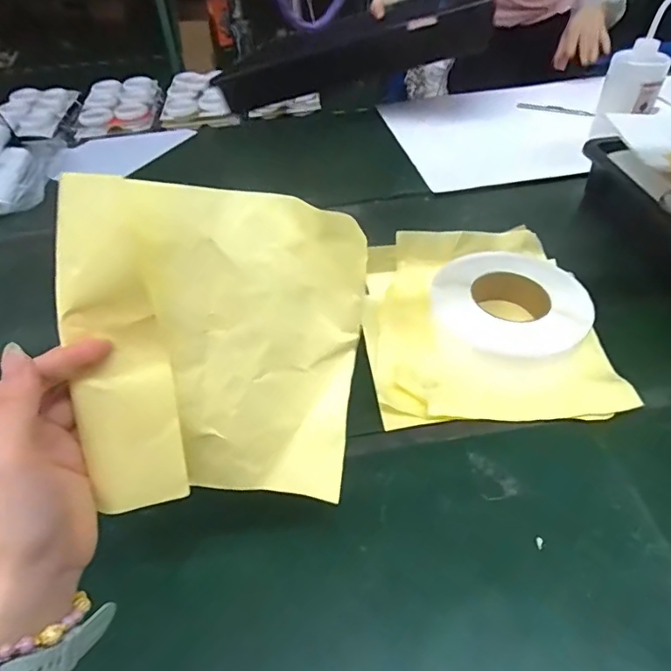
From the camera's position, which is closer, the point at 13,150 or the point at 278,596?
the point at 278,596

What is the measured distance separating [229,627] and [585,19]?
1.268 meters

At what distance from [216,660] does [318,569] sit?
0.300 feet

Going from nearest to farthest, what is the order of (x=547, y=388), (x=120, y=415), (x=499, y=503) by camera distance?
(x=120, y=415), (x=499, y=503), (x=547, y=388)

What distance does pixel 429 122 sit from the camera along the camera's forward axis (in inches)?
36.87

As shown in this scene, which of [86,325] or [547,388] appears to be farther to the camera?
[547,388]

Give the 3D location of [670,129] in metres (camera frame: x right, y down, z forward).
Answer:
(0.427, -0.262, 0.646)

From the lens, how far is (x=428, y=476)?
0.433 metres

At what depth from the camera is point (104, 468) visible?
28.6 cm

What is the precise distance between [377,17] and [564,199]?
702 millimetres

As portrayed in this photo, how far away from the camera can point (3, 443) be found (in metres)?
0.218

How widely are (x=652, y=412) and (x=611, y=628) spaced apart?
0.191 meters

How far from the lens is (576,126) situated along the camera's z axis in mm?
865

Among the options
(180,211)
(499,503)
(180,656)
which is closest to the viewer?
(180,211)

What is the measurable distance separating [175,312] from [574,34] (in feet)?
3.865

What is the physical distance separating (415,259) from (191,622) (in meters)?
0.456

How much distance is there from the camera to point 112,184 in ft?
0.745

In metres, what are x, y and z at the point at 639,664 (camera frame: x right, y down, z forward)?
(0.196, 0.212, 0.331)

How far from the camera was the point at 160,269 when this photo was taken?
10.02 inches

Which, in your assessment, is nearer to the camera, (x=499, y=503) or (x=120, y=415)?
(x=120, y=415)

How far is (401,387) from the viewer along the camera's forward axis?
49.9 cm

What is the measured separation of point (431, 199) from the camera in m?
0.759

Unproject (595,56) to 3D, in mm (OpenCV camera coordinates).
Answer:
(532, -571, 1035)
